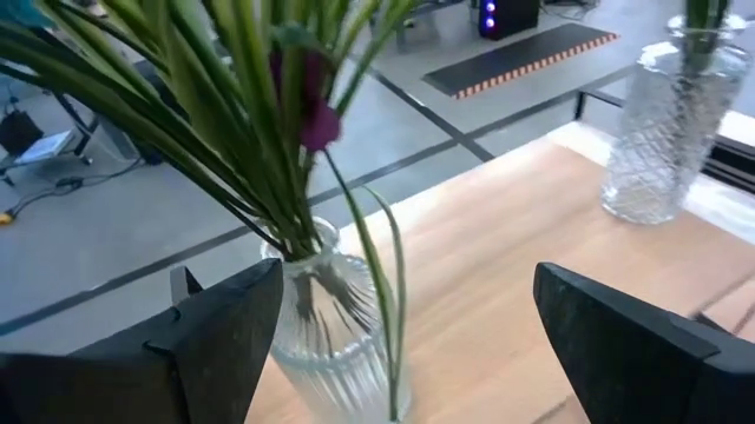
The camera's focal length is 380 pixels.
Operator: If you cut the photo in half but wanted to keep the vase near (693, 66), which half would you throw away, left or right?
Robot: Left
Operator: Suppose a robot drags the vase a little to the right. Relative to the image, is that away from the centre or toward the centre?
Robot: Away from the centre
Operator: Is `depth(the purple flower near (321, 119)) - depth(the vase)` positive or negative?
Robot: Negative
